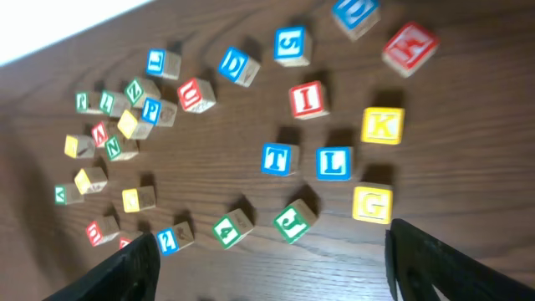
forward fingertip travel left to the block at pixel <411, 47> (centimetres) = 16.6
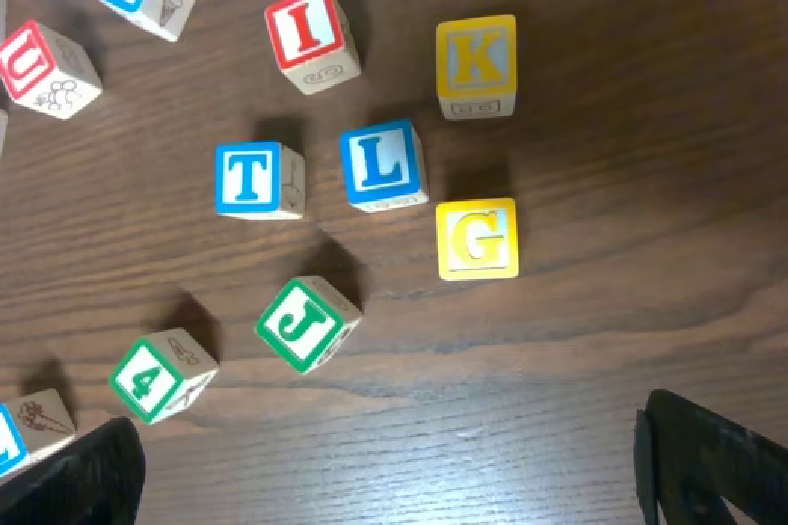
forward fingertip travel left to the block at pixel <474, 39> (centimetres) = 13.4
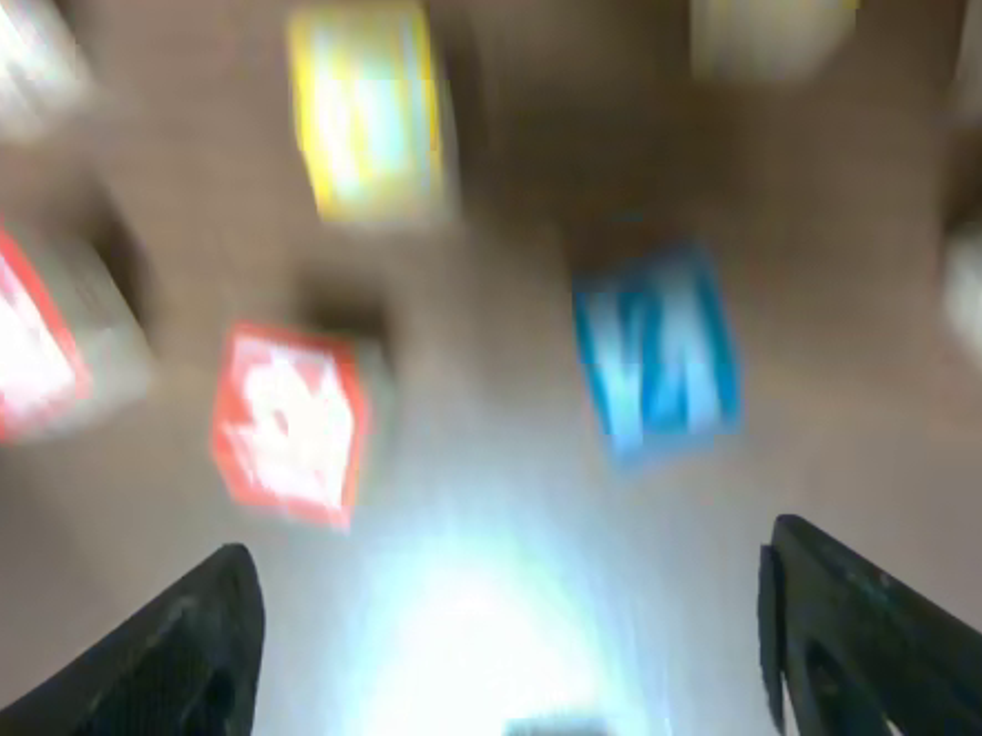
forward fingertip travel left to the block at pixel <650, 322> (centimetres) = 6.5
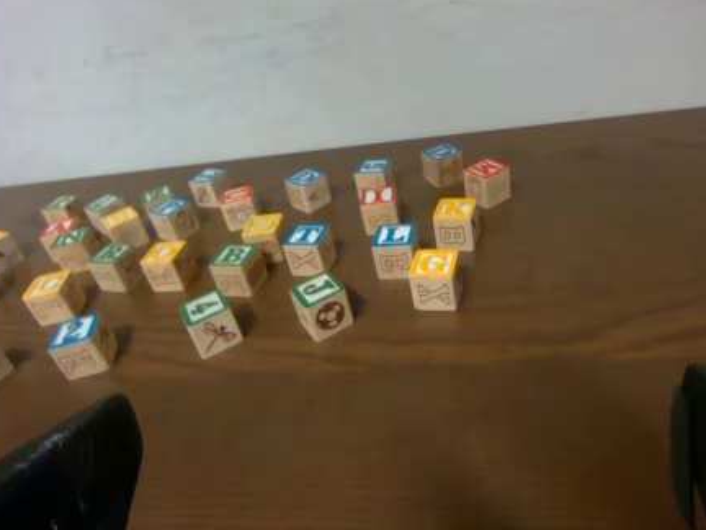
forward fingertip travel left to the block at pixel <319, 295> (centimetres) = 22.7
